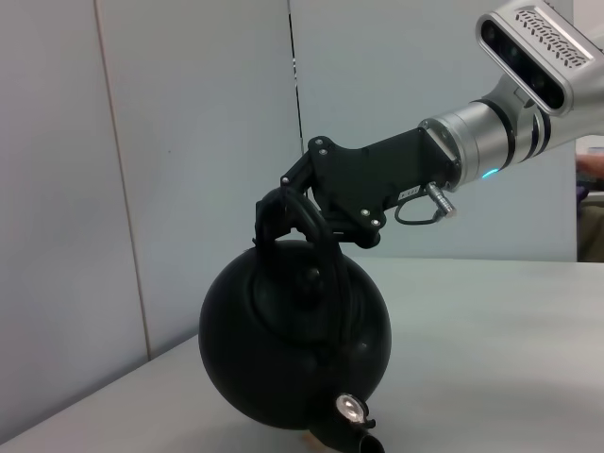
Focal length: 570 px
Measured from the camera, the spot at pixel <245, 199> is 31.1 inches away.
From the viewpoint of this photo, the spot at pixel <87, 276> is 21.9 inches away.
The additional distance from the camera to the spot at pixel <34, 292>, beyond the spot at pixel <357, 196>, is 5.2 inches.
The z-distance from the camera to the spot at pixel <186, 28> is 27.0 inches.
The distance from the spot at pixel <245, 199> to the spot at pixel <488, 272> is 13.6 inches.
